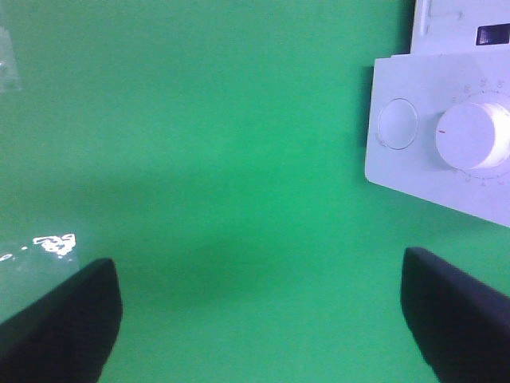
claw alignment to the round button seen at (397, 127) (cm; use signs: + is right and down) = (10.0, -0.7)
sideways alignment to the knob (cm; count right as positive) = 11.6
the round button seen at (397, 127) forward offset from the gripper tips along the gripper's pointing direction (cm) = 16.2
